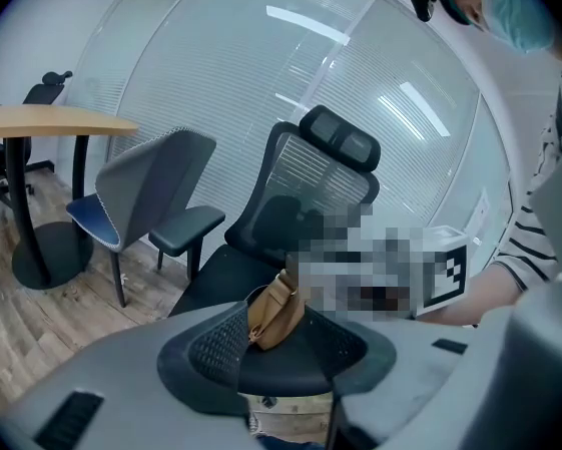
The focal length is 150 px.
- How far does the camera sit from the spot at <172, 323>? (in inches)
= 2.6
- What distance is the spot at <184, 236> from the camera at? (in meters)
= 0.256
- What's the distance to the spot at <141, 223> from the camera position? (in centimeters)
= 37.1
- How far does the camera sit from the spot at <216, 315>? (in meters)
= 0.084
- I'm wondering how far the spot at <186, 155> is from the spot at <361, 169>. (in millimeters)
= 660
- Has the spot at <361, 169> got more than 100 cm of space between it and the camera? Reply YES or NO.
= NO
